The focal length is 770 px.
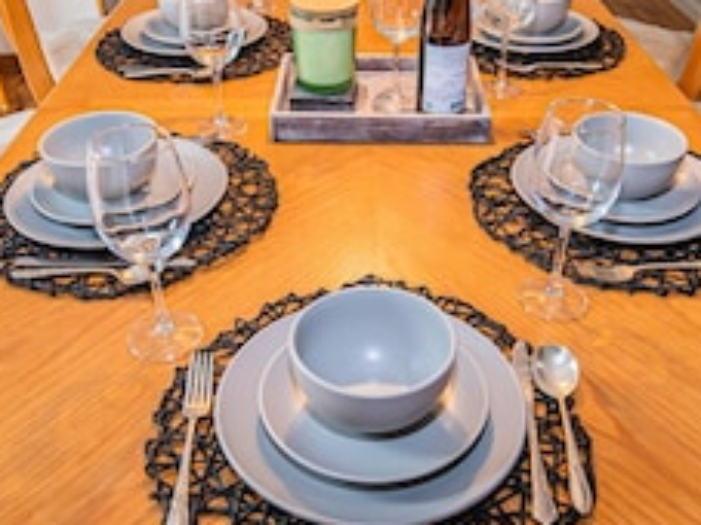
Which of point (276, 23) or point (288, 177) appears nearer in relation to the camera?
point (288, 177)

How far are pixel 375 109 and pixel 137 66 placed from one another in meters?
0.42

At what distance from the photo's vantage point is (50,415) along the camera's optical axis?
0.67 m

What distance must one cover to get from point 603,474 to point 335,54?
0.68 meters

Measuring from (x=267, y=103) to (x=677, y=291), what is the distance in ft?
2.08

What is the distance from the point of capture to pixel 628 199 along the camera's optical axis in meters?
0.87

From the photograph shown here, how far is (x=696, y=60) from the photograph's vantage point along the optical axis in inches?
63.1

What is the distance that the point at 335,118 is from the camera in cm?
103

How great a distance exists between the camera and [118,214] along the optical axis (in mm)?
756

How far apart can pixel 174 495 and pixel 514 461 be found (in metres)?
0.25

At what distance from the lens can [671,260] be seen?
2.67 feet

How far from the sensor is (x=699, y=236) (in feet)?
2.73

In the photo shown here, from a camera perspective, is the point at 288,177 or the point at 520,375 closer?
the point at 520,375

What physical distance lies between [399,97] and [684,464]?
0.67m

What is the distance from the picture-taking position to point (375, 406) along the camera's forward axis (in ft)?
1.79

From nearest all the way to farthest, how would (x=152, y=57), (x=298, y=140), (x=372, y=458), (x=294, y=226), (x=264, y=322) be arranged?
(x=372, y=458)
(x=264, y=322)
(x=294, y=226)
(x=298, y=140)
(x=152, y=57)

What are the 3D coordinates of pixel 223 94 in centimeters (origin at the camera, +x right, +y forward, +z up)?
(-19, 116, 25)

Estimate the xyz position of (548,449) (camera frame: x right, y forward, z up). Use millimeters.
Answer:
(160, 613, -150)

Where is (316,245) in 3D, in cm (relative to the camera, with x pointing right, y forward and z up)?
(-4, 84, 2)

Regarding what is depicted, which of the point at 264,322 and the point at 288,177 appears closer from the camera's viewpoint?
the point at 264,322

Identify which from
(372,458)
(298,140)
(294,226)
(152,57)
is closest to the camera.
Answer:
(372,458)

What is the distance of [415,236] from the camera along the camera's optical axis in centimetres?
85

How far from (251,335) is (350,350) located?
11 centimetres
